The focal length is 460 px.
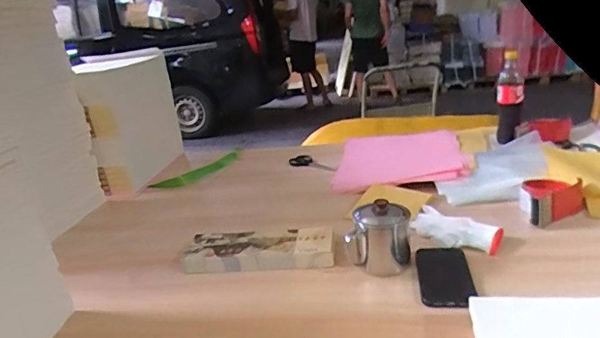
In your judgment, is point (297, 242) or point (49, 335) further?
point (297, 242)

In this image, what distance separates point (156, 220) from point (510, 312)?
2.525ft

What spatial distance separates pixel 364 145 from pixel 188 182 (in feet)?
1.70

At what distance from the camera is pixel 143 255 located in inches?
34.95

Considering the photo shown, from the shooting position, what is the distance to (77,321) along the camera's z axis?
0.71 meters

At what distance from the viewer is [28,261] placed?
0.65 m

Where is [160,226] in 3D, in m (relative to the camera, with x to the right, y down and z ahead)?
(-0.309, 0.126, 1.028)

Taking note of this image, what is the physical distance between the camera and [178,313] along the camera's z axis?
708 mm

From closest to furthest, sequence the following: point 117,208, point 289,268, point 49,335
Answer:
point 49,335 < point 289,268 < point 117,208

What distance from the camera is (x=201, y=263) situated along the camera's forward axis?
0.81 meters

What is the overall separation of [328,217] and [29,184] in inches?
22.38

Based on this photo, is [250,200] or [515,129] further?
[515,129]

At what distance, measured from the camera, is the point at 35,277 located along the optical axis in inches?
26.12

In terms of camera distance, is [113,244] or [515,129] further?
[515,129]

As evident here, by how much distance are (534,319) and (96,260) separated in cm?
75.0

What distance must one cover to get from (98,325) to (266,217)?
40.9cm

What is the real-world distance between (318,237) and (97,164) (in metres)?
0.70

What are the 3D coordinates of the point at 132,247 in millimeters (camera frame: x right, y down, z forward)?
(-334, 156, 928)

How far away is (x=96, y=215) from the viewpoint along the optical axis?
111.5 centimetres

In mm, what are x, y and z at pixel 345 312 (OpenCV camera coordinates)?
(65, 206, 667)

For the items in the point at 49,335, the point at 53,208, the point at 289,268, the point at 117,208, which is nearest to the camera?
the point at 49,335

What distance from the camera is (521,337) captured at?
52.5 centimetres

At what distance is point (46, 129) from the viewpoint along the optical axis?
101.3 cm
